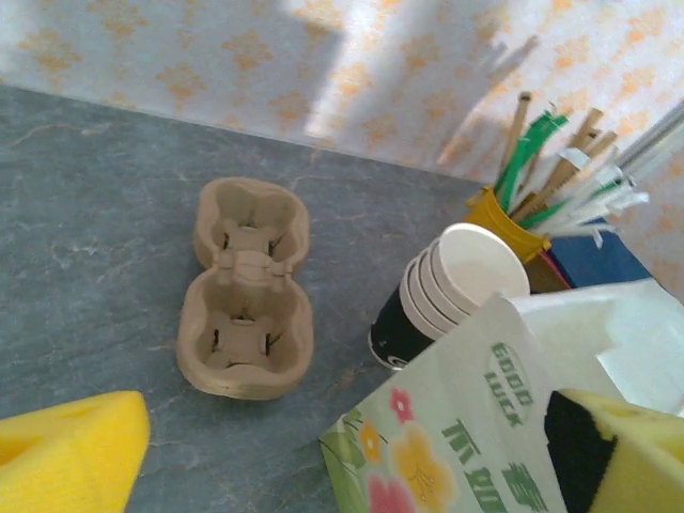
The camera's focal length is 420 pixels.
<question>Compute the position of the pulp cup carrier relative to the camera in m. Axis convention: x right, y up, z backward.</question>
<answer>(-0.079, -0.026, -0.363)</answer>
